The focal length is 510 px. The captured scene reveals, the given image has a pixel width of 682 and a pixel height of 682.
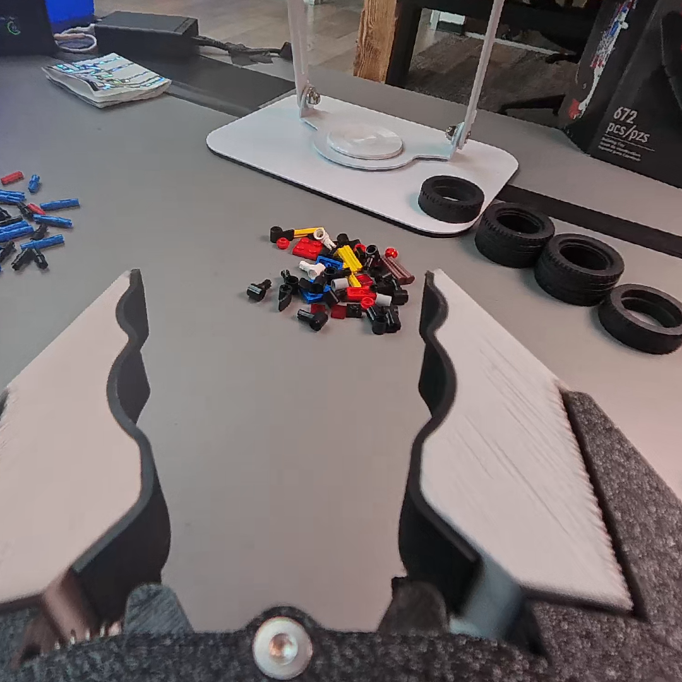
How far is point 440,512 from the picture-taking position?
7.3 cm

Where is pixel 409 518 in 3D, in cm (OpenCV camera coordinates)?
(0.9, 2.6, 7.7)

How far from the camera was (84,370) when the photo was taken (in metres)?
0.090

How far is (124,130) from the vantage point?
0.403 m

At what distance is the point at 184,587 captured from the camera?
0.170 meters

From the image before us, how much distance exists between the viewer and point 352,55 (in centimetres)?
289.5

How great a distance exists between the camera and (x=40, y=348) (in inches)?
9.11

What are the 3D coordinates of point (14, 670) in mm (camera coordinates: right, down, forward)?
(-35, 35, 51)

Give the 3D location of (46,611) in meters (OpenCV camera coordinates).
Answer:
(-0.035, 0.032, 0.058)

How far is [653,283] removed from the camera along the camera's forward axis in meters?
0.338

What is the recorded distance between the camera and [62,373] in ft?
0.292

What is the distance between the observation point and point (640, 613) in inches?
2.53
